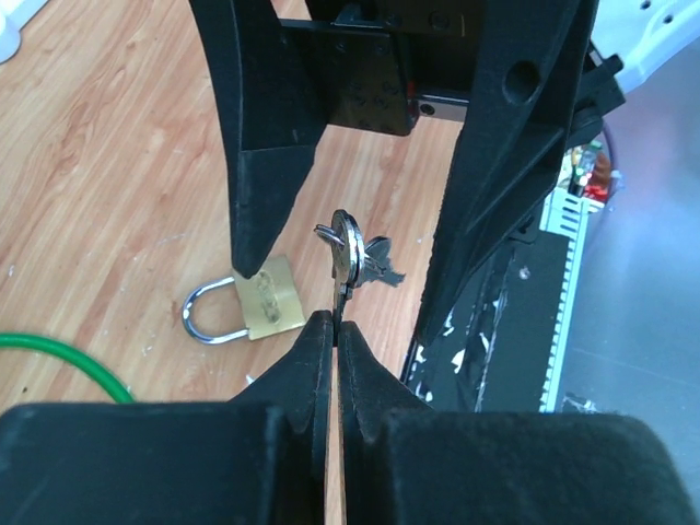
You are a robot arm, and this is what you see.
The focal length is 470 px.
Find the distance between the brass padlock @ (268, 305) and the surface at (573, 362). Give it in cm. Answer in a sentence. The surface at (573, 362) lies at a distance from the brass padlock @ (268, 305) of about 27.9 cm.
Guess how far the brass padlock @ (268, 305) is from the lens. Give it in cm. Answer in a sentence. The brass padlock @ (268, 305) has a depth from the camera of 40.1 cm.
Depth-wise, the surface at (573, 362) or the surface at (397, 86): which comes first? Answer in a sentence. Of the surface at (573, 362) and the surface at (397, 86), the lower depth value goes to the surface at (397, 86).
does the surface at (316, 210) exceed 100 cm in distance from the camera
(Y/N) N.
